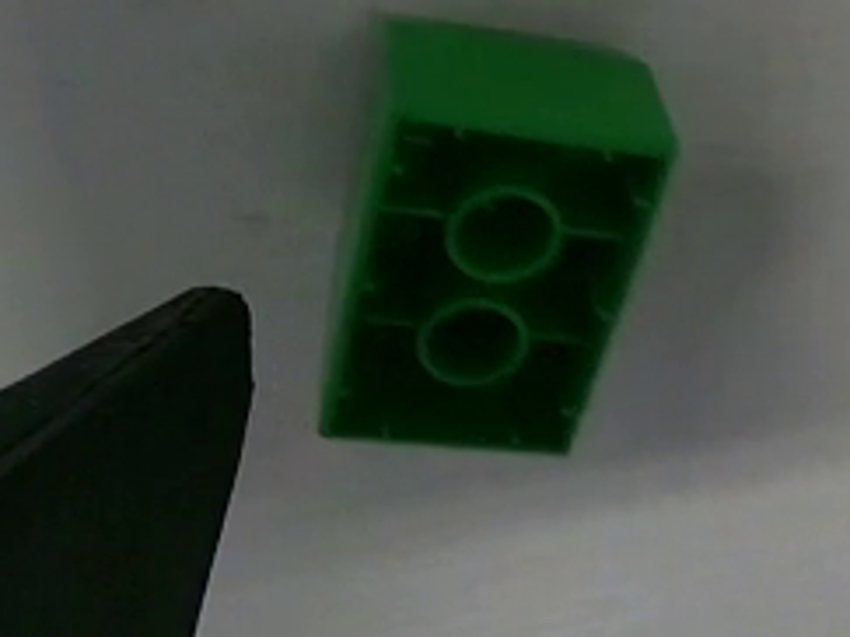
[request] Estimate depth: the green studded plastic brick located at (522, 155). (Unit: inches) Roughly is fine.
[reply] The green studded plastic brick located at (522, 155) sits about 6 in away.
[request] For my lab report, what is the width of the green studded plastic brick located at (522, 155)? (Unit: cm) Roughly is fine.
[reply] Something like 3 cm.
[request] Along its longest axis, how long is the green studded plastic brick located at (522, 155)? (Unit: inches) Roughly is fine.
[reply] 2 in or so.
